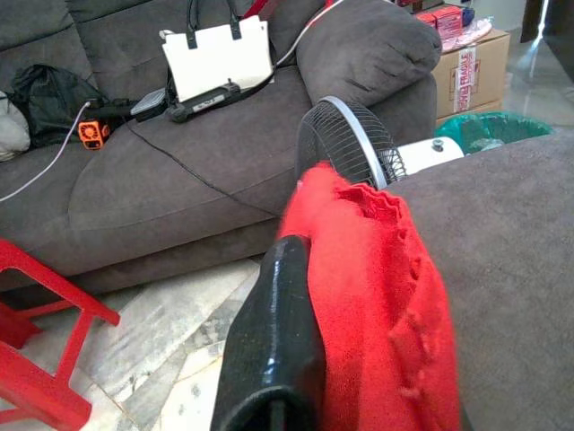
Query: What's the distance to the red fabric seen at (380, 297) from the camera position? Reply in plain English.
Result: The red fabric seen at (380, 297) is at a depth of 6.4 centimetres.
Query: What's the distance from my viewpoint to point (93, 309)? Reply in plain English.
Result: Point (93, 309) appears at a camera distance of 101.5 centimetres.
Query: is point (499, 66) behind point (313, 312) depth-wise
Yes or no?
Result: yes
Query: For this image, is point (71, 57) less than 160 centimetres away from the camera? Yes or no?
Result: yes
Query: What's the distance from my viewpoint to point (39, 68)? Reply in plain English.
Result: Judging by eye, point (39, 68) is 110.5 centimetres from the camera.
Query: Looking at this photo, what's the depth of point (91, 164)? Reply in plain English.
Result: The depth of point (91, 164) is 96.9 centimetres.
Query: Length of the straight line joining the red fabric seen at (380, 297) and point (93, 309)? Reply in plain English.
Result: As the crow flies, the red fabric seen at (380, 297) to point (93, 309) is 113.2 centimetres.
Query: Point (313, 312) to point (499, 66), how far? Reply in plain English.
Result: Point (499, 66) lies at a distance from point (313, 312) of about 110.6 centimetres.
